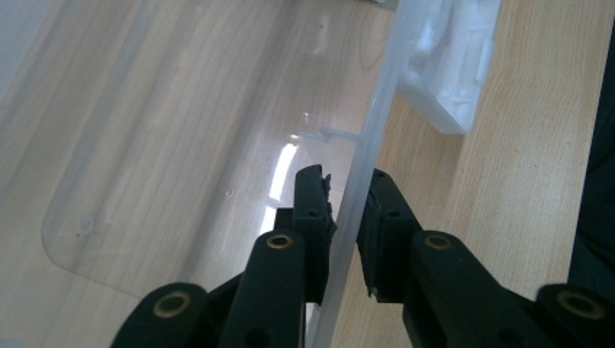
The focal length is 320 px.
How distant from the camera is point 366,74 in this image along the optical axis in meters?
0.191

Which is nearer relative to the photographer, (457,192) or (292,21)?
(457,192)

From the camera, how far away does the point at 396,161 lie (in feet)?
0.586

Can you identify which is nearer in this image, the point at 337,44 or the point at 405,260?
the point at 405,260

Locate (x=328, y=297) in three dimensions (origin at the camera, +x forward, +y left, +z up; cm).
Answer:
(8.2, -0.5, -3.2)

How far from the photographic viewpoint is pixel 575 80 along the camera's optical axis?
6.95 inches

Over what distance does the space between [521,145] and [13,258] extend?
0.308m

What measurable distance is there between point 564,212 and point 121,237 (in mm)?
249

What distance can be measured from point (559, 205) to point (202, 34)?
235 mm

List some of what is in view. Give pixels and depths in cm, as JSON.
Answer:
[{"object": "white latch", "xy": [453, 65], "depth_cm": 12.9}]

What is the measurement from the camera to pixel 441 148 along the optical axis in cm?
17.7

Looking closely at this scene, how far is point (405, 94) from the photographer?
0.096 m

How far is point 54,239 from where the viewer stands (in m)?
0.193

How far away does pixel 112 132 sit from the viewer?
0.202 metres

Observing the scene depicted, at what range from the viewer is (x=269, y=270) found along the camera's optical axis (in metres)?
0.063

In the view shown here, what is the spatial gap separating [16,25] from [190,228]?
0.665 feet

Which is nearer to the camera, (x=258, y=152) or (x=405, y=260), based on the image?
(x=405, y=260)

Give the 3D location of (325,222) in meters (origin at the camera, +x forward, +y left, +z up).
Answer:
(0.078, -0.004, -0.012)
